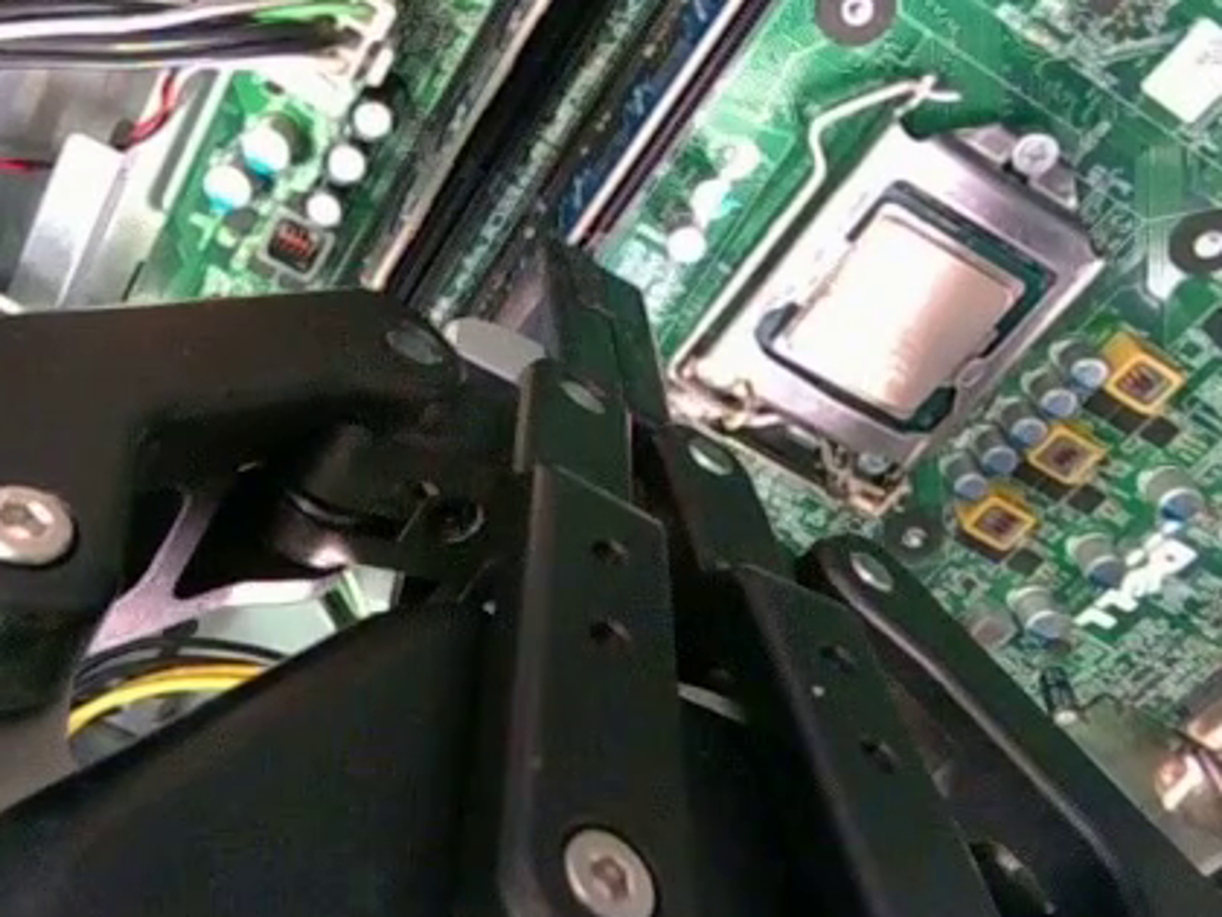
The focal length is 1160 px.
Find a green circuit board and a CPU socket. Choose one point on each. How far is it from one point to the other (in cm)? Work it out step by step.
Green circuit board: pixel (1191, 97), depth ≈ 18.1 cm
CPU socket: pixel (880, 315), depth ≈ 19.9 cm
Gap across the image ≈ 5.5 cm
Depth gap = 19.9 - 18.1 = 1.8 cm
Straight-line distance = √(gap across the image² + depth gap²) = √(5.5² + 1.8²) = 5.8 cm
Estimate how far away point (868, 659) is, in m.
0.098
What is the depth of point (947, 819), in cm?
8.3
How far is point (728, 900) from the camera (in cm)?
7.7
